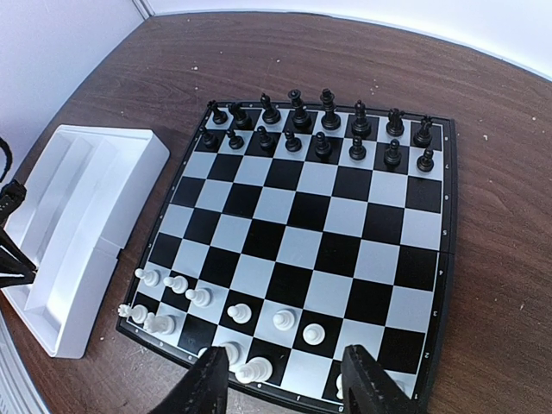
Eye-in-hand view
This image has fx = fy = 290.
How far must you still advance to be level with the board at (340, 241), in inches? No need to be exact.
5 in
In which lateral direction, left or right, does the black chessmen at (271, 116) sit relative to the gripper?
left
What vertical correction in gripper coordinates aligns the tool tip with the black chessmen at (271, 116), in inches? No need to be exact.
up 2 in
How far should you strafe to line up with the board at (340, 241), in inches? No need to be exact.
right 2 in
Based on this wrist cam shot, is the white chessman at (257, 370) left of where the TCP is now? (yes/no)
yes
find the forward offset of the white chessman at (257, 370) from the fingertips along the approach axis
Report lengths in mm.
63 mm
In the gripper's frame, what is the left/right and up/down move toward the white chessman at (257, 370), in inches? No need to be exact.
left 1 in, down 4 in
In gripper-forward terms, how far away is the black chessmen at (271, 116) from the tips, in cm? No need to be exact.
24 cm
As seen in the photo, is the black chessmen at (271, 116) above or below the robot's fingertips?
above
